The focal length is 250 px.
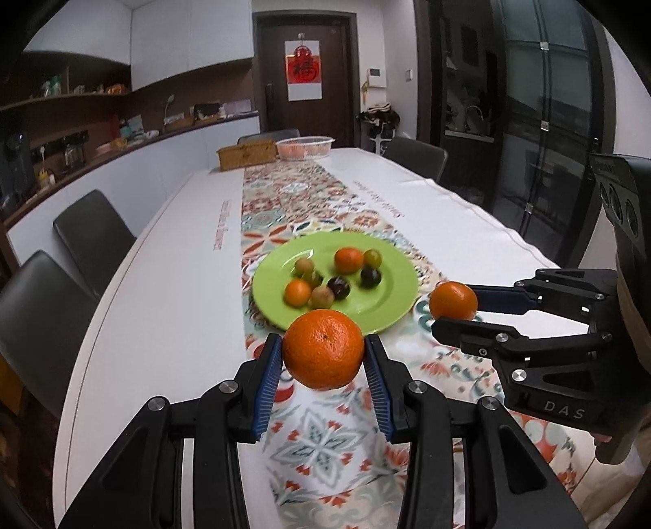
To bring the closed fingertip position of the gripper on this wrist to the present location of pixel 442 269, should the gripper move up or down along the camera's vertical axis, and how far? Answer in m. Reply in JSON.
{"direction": "up", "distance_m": 0.046}

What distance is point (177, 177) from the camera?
166.5cm

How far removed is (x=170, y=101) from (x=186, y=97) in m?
0.15

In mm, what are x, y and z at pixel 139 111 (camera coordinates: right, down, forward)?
(-1615, -1458, 1386)

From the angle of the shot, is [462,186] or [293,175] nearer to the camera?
[293,175]

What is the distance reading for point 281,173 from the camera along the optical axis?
2.713ft

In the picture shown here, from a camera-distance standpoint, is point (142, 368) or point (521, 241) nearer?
point (142, 368)

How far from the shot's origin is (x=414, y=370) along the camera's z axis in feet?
0.76

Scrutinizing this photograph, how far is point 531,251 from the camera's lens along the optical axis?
15.34 inches

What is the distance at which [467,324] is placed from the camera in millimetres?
118

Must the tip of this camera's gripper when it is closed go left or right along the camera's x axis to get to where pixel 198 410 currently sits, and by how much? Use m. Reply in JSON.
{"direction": "left", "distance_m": 0.039}

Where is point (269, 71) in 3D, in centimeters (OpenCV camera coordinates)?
(-49.8, -191.3, 171.8)

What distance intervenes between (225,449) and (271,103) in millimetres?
2558

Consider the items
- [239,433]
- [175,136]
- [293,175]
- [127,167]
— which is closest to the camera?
[239,433]

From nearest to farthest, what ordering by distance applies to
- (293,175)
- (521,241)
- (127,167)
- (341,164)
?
(521,241)
(293,175)
(341,164)
(127,167)

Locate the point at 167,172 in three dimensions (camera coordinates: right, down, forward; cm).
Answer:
(-124.9, -84.1, 160.8)

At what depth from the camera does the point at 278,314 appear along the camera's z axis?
0.917ft

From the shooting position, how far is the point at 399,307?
10.95 inches

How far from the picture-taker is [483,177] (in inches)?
82.35

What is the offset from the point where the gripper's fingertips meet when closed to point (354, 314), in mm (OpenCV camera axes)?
(38, 10, 158)

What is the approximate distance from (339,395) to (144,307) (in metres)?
0.32

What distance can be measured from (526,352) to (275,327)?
255 mm

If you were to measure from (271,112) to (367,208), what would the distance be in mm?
2095

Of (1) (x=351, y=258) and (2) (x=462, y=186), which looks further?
(2) (x=462, y=186)

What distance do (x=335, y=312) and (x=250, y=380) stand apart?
0.05 metres

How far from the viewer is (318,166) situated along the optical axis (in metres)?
0.88

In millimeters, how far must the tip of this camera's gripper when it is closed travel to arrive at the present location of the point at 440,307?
74
